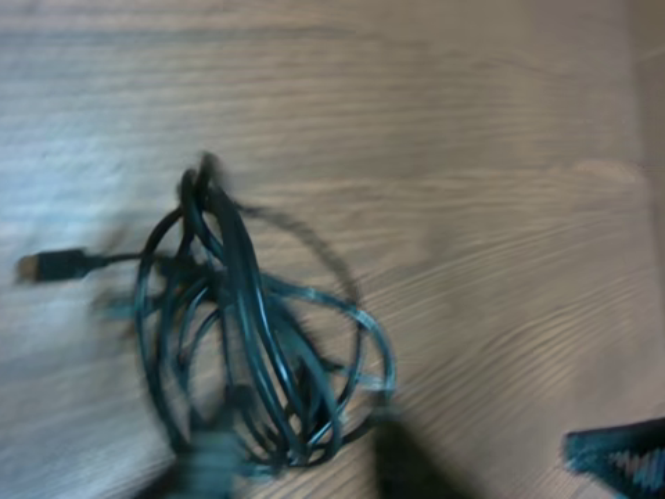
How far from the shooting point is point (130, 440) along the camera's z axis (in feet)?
0.78

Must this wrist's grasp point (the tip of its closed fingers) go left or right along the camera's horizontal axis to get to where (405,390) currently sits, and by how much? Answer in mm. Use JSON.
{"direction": "right", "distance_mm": 63}

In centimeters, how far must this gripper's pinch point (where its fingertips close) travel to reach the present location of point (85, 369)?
18.1

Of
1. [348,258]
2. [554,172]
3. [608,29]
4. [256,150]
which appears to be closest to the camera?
[256,150]

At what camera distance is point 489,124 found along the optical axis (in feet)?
1.52

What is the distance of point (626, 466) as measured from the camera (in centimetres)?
25.3

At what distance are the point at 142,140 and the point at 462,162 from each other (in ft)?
0.96

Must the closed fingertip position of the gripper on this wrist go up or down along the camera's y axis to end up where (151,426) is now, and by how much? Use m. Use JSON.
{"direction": "down", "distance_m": 0.064}

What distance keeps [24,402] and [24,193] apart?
101 mm

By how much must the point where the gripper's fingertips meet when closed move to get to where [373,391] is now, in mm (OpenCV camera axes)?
(36, 75, 251)

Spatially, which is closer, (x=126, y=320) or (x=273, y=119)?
(x=126, y=320)

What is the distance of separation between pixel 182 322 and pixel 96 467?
0.09m

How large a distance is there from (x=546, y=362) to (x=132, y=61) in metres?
0.49

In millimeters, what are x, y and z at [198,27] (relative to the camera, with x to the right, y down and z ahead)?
(-83, -138, 275)

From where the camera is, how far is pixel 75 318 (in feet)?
0.73

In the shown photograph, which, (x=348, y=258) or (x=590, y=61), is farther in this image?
(x=590, y=61)

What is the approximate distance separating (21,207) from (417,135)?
30.1 cm

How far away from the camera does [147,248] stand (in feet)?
0.81

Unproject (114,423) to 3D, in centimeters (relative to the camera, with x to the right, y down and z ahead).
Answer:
(-11.6, 9.2, 23.2)

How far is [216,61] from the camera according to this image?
11.05 inches

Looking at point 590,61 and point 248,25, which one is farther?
point 590,61

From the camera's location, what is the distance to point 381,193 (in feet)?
1.19

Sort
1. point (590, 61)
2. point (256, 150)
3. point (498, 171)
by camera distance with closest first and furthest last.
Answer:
point (256, 150)
point (498, 171)
point (590, 61)

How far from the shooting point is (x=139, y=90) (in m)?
0.25

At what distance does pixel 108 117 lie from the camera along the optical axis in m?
0.24

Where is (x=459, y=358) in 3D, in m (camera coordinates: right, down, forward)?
(0.114, 0.098, 0.412)

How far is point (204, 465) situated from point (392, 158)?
33.4cm
